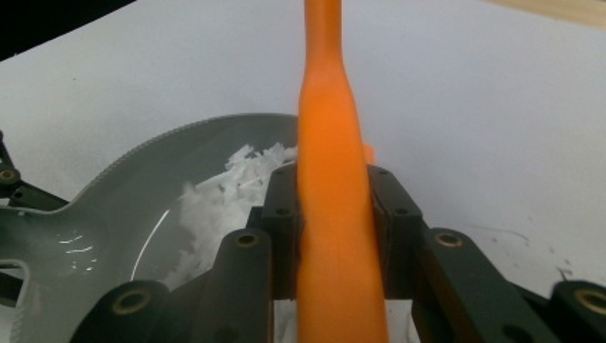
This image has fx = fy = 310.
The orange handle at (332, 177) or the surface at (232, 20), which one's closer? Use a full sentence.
When the surface at (232, 20) and the orange handle at (332, 177) are compared by distance to the camera, the closer is the orange handle at (332, 177).

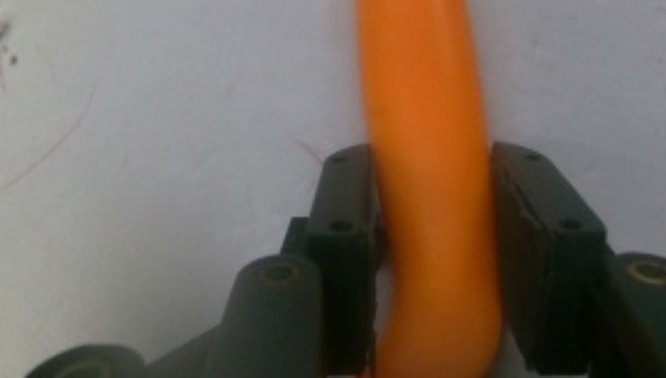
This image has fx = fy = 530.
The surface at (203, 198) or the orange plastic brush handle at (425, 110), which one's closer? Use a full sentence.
When the orange plastic brush handle at (425, 110) and the surface at (203, 198) are compared by distance to the camera, the closer is the orange plastic brush handle at (425, 110).

